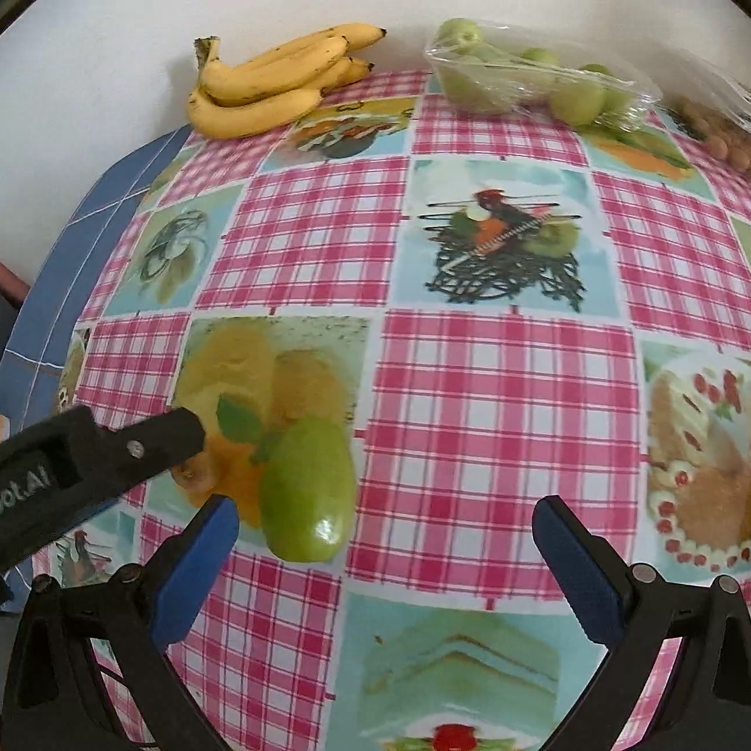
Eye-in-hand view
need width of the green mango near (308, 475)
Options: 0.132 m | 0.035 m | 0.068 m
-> 0.035 m
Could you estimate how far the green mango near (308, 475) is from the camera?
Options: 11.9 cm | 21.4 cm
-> 11.9 cm
